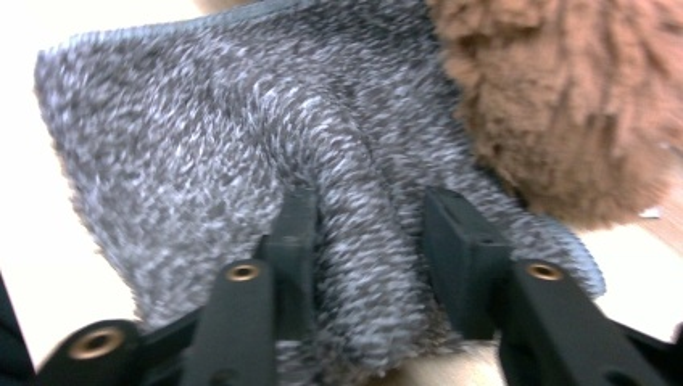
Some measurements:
Query: Estimate depth: the bear at (564, 103).
Result: 76 millimetres.
Query: Where along the depth axis is point (152, 137), counting from the camera?
Result: 104 millimetres.
Query: How far does the camera sit from point (659, 190)?
Result: 80 millimetres.
Query: In this image, which is closer: point (405, 287) or point (612, 235)?
Result: Point (405, 287).
Query: Depth reading at point (637, 44)?
Result: 69 millimetres.
